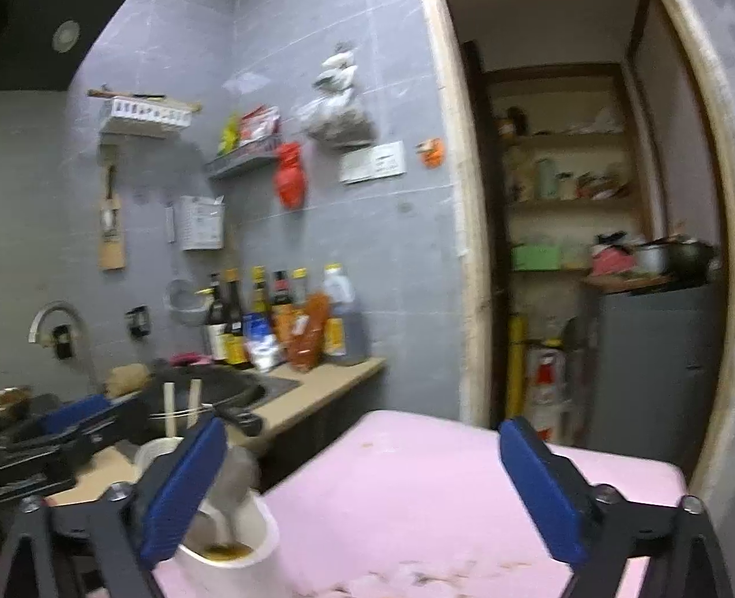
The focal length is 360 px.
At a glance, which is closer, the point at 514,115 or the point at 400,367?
the point at 400,367

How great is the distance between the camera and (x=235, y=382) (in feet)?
2.255

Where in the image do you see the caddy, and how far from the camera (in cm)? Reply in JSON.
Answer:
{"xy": [240, 585], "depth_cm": 13.7}

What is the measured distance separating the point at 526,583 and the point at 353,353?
710 millimetres

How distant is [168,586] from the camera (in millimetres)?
209

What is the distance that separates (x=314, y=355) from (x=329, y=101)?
0.654 meters

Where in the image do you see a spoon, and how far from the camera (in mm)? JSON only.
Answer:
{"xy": [234, 480], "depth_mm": 193}

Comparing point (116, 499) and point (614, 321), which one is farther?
point (614, 321)

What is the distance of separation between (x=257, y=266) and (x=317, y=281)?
0.246 m

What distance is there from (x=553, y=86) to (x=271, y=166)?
5.842ft

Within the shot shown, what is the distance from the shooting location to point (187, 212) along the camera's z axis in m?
0.929

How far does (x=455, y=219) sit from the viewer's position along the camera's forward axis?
0.801 meters

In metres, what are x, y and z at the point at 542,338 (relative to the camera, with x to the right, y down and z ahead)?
(1.003, 0.214, 1.852)

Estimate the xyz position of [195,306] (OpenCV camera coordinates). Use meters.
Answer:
(-0.523, 0.018, 0.992)

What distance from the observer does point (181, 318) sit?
0.935 meters

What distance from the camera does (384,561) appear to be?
0.852 feet

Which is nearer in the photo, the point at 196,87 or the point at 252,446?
the point at 252,446

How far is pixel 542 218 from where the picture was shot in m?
1.865

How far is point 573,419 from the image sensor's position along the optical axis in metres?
1.430
